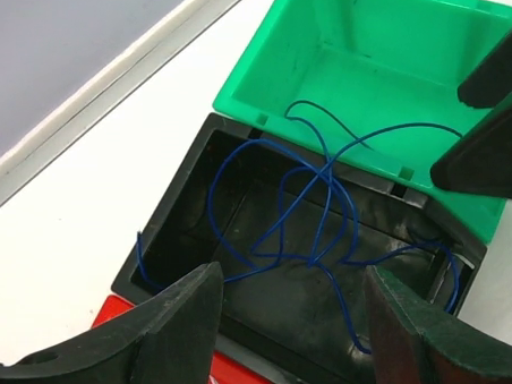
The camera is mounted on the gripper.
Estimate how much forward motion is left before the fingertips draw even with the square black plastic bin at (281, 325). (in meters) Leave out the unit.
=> 0.054
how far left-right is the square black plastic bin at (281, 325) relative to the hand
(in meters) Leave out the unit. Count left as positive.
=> 0.013
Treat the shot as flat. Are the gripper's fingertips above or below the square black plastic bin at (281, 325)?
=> above
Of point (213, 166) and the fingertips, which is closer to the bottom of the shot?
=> the fingertips
